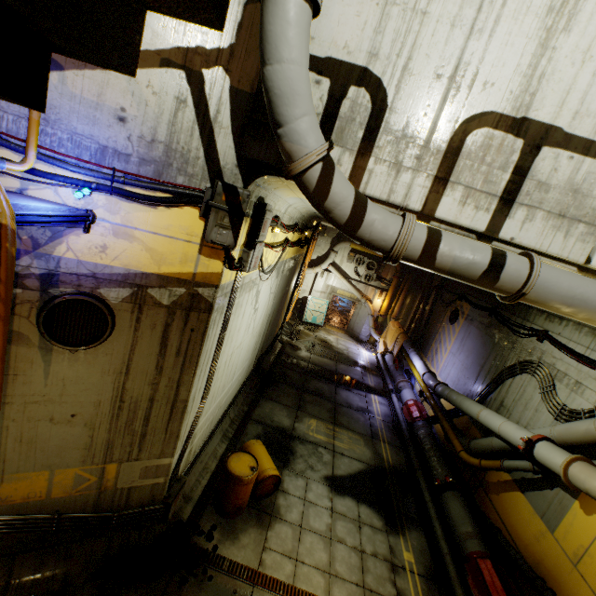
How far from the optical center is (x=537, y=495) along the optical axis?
23.9 ft

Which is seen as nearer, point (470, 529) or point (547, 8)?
point (547, 8)

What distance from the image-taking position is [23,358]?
383 cm

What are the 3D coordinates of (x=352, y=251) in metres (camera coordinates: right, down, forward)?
(3.95, -3.35, 21.62)

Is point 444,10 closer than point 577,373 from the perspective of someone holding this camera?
Yes

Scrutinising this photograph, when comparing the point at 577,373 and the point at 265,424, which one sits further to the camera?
the point at 265,424

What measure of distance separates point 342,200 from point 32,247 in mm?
3639

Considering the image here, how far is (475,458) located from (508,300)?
7.30m

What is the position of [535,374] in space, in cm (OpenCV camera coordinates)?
(680, 221, 855)

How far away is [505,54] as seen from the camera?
11.3ft

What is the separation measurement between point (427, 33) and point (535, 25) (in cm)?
116

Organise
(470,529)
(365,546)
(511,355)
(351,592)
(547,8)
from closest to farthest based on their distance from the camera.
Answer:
(547,8) → (351,592) → (365,546) → (470,529) → (511,355)

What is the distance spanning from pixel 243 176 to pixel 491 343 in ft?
36.6

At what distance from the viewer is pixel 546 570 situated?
652cm

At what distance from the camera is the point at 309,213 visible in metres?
10.6

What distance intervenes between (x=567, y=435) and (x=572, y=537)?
2.11 metres

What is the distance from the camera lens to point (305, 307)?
21.9m

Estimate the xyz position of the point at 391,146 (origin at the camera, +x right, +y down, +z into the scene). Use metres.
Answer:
(1.19, -1.93, 3.80)

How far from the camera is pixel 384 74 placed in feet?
12.0

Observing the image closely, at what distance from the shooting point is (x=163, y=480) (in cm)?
545

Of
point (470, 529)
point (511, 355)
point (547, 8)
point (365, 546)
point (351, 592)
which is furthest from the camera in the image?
point (511, 355)

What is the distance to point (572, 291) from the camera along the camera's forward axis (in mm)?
3314

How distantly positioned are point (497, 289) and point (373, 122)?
255 centimetres
